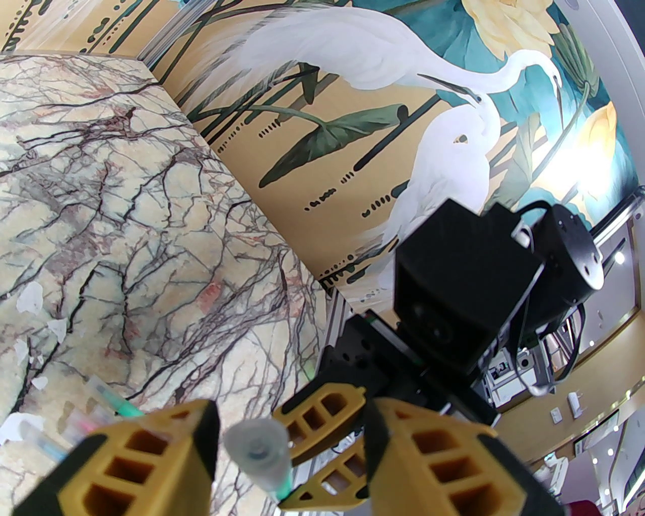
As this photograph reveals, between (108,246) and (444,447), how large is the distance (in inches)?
14.10

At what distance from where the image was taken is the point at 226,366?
1.233ft

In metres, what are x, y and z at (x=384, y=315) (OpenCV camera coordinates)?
(0.225, 0.166, 0.798)

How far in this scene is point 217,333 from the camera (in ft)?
1.307

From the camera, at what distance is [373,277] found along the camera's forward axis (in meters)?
0.770

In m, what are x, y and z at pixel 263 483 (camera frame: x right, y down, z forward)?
(-0.008, 0.067, 0.077)

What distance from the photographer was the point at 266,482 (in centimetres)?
7.7

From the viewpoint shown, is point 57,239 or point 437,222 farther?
point 57,239

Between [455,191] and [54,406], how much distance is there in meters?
0.762

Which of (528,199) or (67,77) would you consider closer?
(67,77)

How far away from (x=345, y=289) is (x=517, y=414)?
2.530 m

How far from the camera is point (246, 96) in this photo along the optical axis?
674mm

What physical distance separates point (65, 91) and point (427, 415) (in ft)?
1.809

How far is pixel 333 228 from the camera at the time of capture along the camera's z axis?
0.745 m

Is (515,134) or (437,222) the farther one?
(515,134)

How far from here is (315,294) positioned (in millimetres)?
680

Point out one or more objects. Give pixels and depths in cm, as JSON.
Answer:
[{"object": "cap", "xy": [259, 450], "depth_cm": 6.7}]

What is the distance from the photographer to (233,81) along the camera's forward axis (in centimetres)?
66.6
